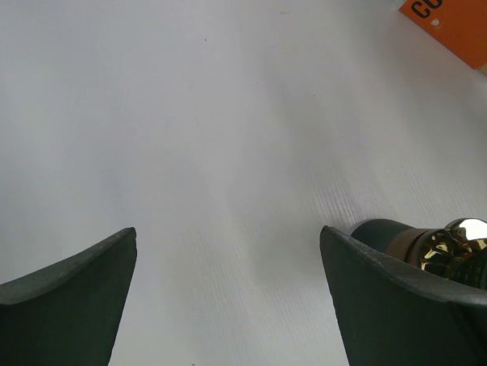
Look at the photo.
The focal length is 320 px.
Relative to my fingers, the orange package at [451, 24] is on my right.
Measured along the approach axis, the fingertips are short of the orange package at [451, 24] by 12.7 inches.
